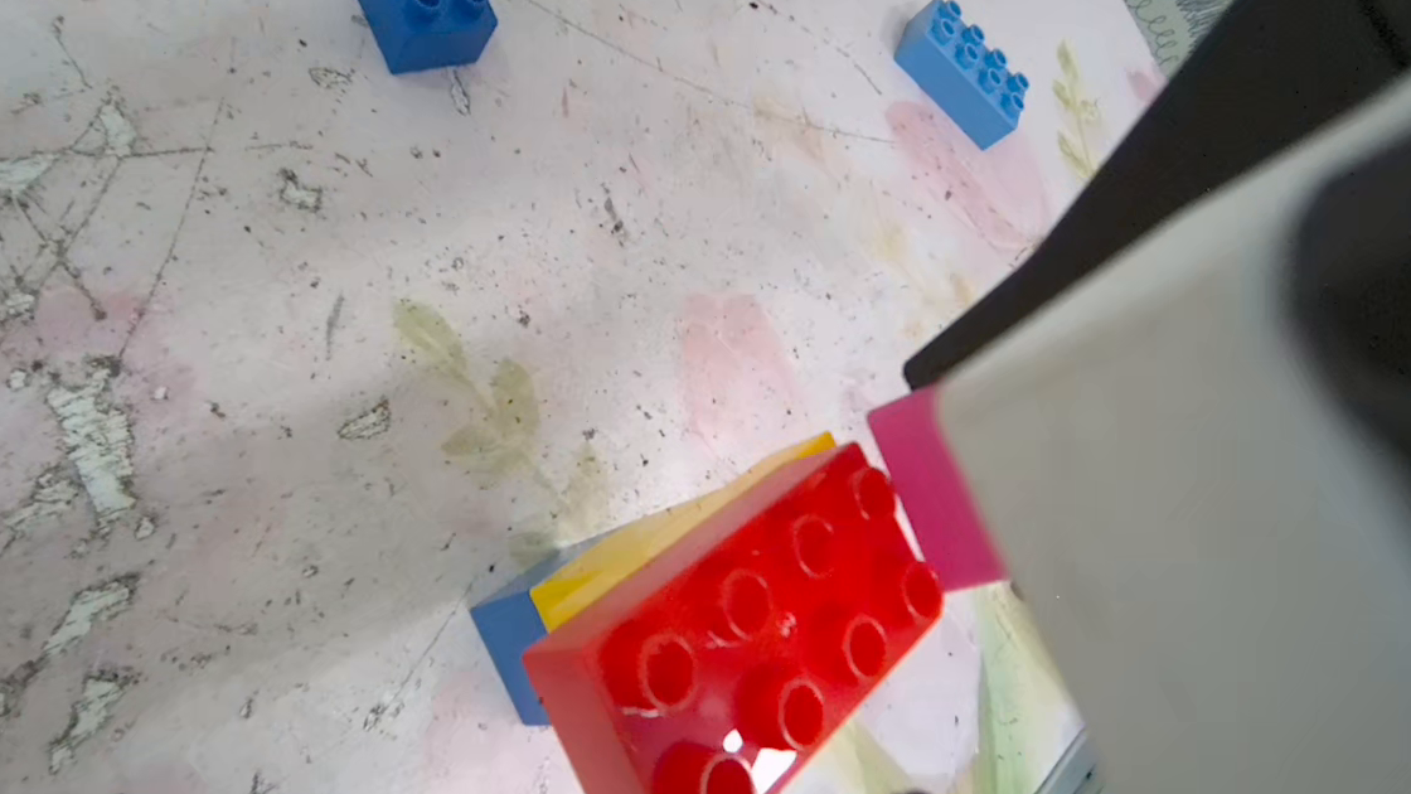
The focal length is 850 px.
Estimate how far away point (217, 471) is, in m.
0.202
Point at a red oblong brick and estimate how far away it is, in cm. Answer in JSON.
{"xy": [730, 653], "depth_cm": 12.0}
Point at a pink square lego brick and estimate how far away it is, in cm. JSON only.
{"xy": [931, 484], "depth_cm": 14.1}
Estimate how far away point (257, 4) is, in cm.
24.4
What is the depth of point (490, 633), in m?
0.216
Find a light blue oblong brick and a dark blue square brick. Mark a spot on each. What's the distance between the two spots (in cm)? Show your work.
Light blue oblong brick: at (964, 71), depth ≈ 39.4 cm
Dark blue square brick: at (426, 0), depth ≈ 25.0 cm
Offset across the image ≈ 21.9 cm
Depth offset = 39.4 − 25.0 = 14.4 cm
Total distance = √(offset across the image² + depth offset²) = √(21.9² + 14.4²) = 26.2 cm
